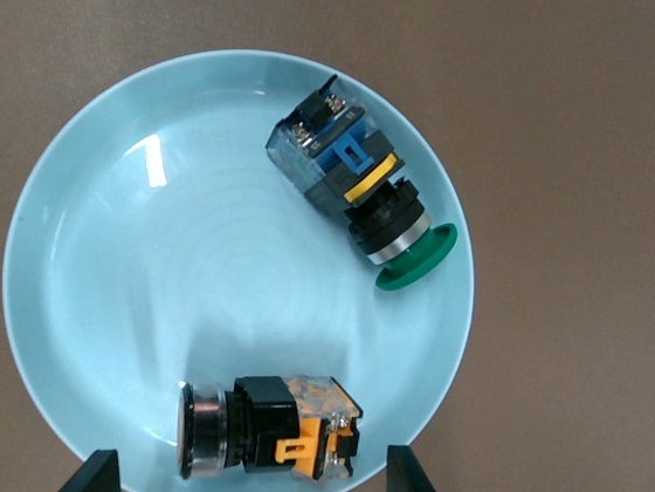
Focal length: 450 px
Operator: tool tip to the light blue plate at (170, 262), in tool frame
In cm, please. Reply in plain English.
Robot: 3.8 centimetres left, 6.9 centimetres up and 3.3 centimetres forward from the fingertips.
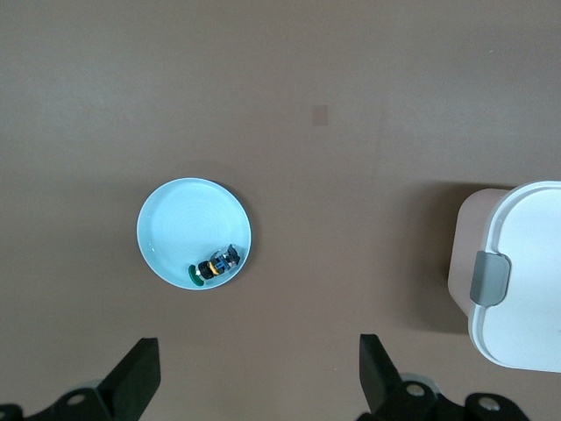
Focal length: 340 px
Operator: tool tip to the light blue plate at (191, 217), in tool frame
In cm, please. Reply in plain English.
Robot: 14.0 centimetres left, 2.3 centimetres up and 39.3 centimetres forward from the fingertips.
